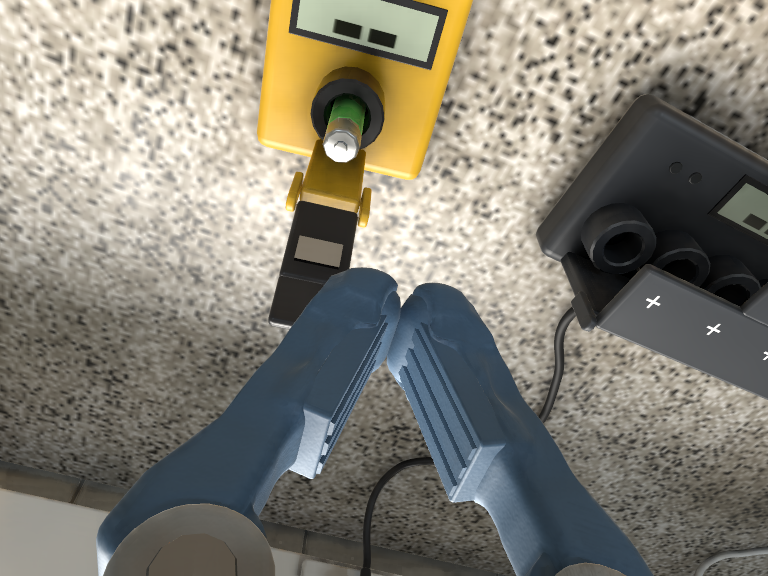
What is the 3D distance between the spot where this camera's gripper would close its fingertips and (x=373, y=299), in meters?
0.02

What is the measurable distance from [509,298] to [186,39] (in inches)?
8.78

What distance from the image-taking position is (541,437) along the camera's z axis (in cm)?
9.2

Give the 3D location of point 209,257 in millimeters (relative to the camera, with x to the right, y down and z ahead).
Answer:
(-103, -18, 325)

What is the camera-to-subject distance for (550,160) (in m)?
0.28

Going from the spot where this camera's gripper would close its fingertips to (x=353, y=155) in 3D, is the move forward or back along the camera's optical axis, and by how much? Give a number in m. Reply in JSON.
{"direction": "forward", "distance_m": 0.084}

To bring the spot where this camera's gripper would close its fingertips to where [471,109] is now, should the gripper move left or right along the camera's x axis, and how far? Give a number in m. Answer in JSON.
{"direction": "right", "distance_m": 0.041}

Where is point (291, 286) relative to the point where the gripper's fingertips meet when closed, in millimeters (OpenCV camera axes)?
(-34, -6, 68)

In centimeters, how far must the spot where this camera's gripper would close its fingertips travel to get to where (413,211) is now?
18.7

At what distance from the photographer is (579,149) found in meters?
0.28

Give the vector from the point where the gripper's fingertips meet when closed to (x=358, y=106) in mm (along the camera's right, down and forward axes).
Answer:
(-13, -80, 104)

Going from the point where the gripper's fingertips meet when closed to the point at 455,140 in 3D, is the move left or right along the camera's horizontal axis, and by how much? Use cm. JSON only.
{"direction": "right", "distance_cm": 3.4}

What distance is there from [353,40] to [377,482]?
0.34m

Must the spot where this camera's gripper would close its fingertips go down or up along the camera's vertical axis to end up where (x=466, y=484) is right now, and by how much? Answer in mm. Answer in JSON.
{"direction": "down", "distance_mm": 27}

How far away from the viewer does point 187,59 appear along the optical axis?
258 millimetres

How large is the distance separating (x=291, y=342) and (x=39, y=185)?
10.71 inches

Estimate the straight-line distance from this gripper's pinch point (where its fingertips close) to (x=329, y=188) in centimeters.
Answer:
11.0

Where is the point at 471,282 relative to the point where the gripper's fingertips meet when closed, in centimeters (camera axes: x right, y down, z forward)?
(5.0, -0.9, 20.9)

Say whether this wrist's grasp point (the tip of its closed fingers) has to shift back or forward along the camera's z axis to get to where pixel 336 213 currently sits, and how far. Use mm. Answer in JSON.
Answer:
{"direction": "forward", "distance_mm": 88}

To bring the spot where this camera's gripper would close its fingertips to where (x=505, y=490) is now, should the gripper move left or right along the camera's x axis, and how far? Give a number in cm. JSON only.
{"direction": "right", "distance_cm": 1.7}
